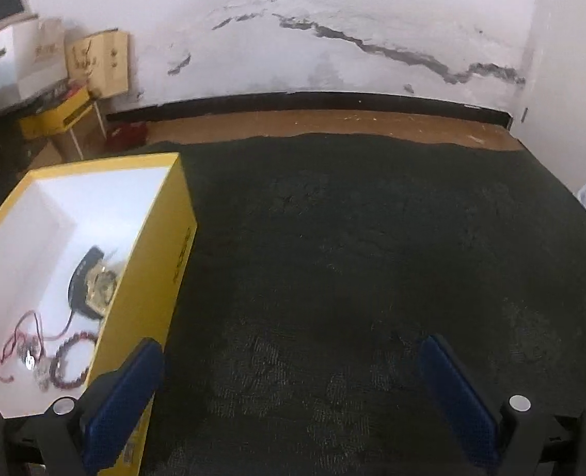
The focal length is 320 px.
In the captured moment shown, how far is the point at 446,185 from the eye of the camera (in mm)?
457

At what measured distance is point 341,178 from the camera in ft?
1.50

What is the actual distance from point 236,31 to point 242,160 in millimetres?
1217

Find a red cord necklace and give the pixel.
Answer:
[25, 339]

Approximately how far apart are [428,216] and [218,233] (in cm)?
28.0

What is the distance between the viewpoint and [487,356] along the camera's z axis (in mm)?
267

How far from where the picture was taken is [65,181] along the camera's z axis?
1.084ft

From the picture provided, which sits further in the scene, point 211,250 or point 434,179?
point 434,179

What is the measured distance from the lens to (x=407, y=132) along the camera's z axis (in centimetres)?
149.6

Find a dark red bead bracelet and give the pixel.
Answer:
(73,360)

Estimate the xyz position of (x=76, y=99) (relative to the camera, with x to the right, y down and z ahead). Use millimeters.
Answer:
(-921, -604, 1031)

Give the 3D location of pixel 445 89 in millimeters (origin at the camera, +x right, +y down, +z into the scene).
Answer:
(884, -867, 1539)

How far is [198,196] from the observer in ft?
1.42

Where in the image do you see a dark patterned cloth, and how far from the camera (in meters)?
(365,275), 0.341 meters

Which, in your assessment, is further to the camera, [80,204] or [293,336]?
[80,204]

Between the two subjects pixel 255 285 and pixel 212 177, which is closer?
pixel 255 285

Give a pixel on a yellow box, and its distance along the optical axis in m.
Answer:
[164,269], 0.283 m

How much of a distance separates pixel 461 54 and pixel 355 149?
1.49m

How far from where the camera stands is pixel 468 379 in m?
0.08

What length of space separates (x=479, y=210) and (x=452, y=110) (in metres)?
1.55

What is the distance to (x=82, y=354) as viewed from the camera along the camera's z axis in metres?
0.26
